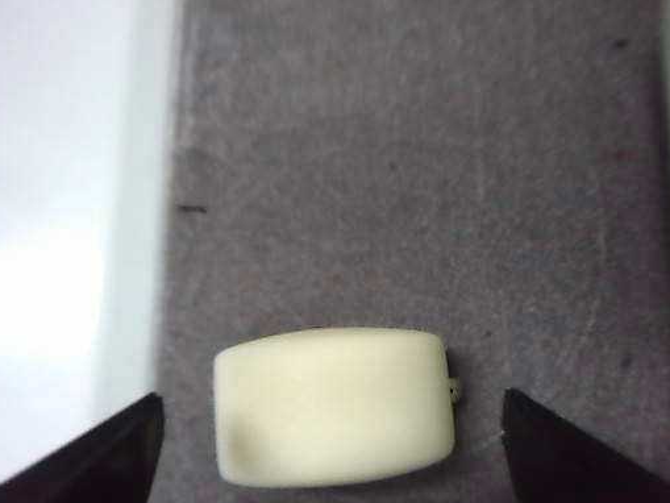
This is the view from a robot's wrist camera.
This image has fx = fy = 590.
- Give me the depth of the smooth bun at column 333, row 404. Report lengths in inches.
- around 5.2 inches
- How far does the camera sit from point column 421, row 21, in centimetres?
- around 20.7 centimetres
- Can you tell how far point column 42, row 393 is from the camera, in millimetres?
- around 173 millimetres
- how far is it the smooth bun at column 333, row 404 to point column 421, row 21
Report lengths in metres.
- around 0.139 metres
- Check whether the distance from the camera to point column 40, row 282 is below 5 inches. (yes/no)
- no
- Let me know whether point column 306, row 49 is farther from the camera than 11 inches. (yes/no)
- no
